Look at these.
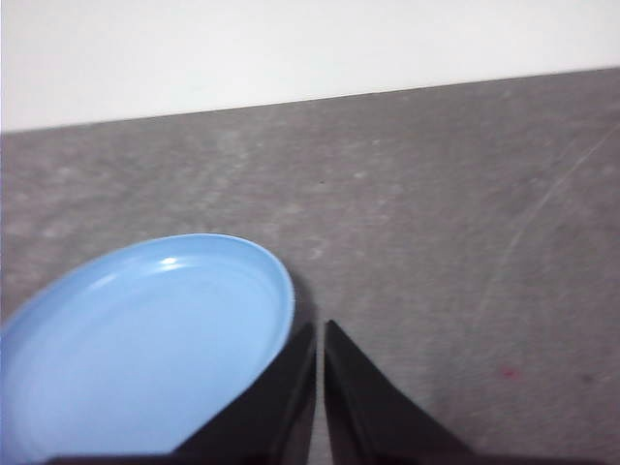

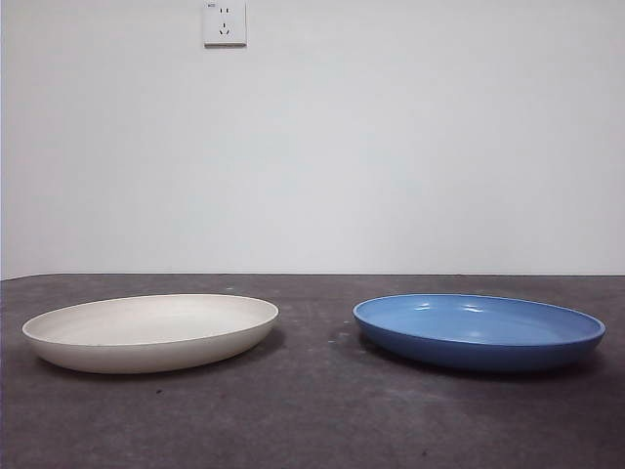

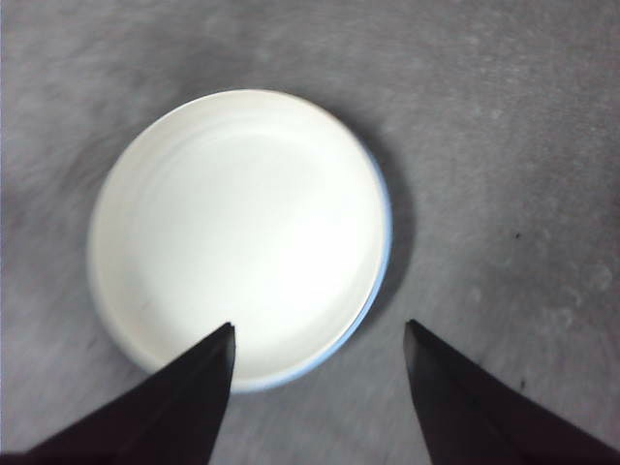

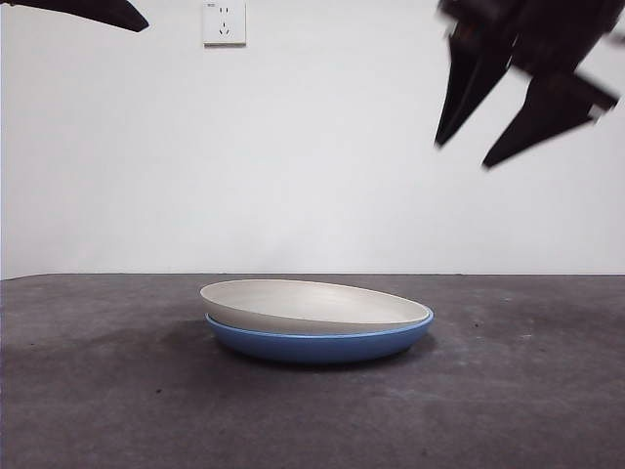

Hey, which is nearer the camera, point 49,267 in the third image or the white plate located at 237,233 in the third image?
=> That's the white plate located at 237,233 in the third image.
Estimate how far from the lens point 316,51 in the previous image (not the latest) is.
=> I'd estimate 34.1 centimetres.
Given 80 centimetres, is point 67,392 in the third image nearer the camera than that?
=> Yes.
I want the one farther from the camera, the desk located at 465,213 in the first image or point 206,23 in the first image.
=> Point 206,23 in the first image is further.
